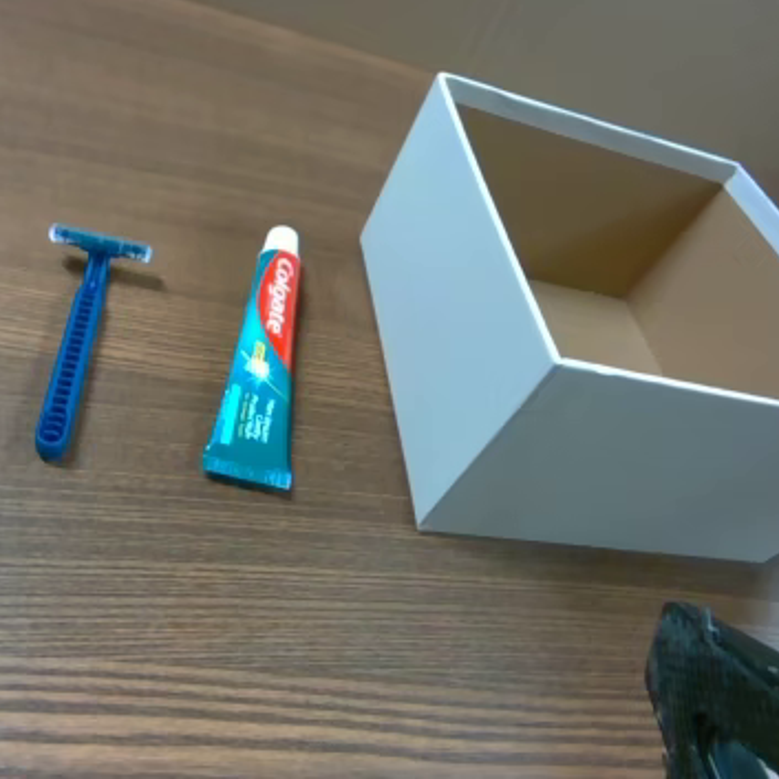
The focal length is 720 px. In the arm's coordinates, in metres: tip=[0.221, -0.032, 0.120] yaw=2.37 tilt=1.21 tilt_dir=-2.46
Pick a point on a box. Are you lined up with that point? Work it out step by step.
Box: pixel (658, 402)
Spot straight below the gripper: below the picture
Gap right in the picture ≈ 0.132 m
Gap up in the picture ≈ 0.112 m
Picture right, in the arm's axes = (cos(yaw), sin(yaw)) = (cos(2.37), sin(2.37)) = (-0.717, 0.697)
Picture up, in the arm's axes = (-sin(yaw), cos(yaw)) = (-0.697, -0.717)
Move = gap right × picture right + gap up × picture up = 0.132 × (-0.717, 0.697) + 0.112 × (-0.697, -0.717) = (-0.173, 0.012) m
Goal = tip + move = (0.221, -0.032) + (-0.173, 0.012) = (0.048, -0.020) m
Distance to move = √((-0.173)² + 0.012²) = 0.173 m
Lined up (within 0.02 m)? 0.173 ≥ 0.02, so no
